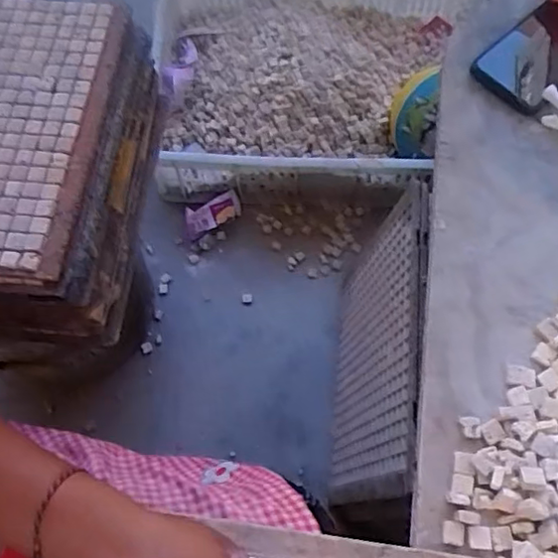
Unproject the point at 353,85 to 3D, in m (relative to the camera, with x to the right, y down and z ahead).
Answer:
(0.132, -0.340, 1.067)

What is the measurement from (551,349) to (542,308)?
3.8 cm

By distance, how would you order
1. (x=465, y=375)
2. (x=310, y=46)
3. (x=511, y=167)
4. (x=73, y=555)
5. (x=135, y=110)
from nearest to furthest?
(x=73, y=555), (x=465, y=375), (x=511, y=167), (x=135, y=110), (x=310, y=46)

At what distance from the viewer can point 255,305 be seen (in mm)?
1059

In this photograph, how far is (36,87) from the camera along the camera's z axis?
1.922 ft

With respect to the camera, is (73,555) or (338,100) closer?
(73,555)

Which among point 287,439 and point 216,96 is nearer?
point 287,439

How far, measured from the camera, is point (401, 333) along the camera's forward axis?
28.84 inches

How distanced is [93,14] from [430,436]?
0.518m

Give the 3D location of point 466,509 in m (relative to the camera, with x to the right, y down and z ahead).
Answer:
(0.136, 0.168, 0.444)

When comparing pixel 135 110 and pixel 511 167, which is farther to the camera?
pixel 135 110

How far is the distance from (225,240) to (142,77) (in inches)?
17.90

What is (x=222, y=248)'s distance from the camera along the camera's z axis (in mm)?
1098

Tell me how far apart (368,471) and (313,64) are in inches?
26.70

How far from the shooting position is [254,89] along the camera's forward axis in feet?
3.434

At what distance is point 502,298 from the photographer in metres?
0.526

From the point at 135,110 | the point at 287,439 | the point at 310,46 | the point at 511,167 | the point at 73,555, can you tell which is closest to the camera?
the point at 73,555

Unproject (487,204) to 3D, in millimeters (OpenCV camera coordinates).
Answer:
(192, -69, 560)

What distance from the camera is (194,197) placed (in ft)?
3.632

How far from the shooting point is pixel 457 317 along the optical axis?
1.713ft

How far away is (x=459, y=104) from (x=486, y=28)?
0.301 ft

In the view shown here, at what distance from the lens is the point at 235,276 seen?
1.082 m

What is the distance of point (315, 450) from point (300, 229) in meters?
0.415
